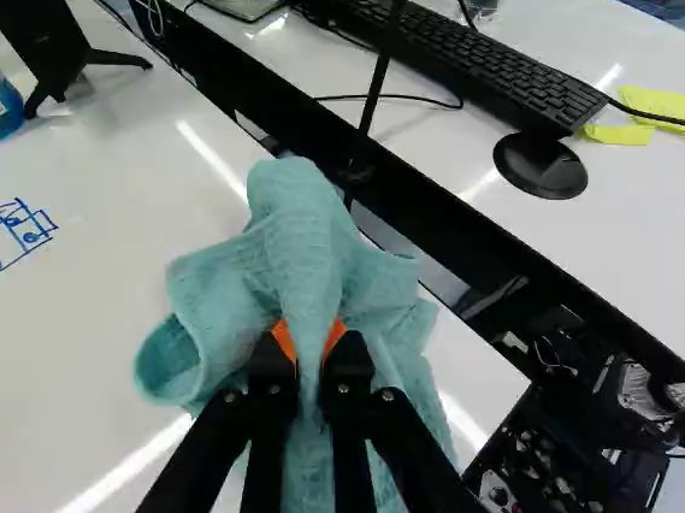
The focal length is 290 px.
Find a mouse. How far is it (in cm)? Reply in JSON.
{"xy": [536, 161], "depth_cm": 28.1}
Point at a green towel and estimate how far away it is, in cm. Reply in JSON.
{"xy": [301, 266], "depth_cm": 15.9}
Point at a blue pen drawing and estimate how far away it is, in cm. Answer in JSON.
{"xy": [4, 233], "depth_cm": 24.9}
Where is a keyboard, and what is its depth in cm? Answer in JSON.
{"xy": [536, 98], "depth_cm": 28.2}
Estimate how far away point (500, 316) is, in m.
0.56
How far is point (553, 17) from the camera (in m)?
0.43
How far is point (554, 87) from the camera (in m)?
0.30
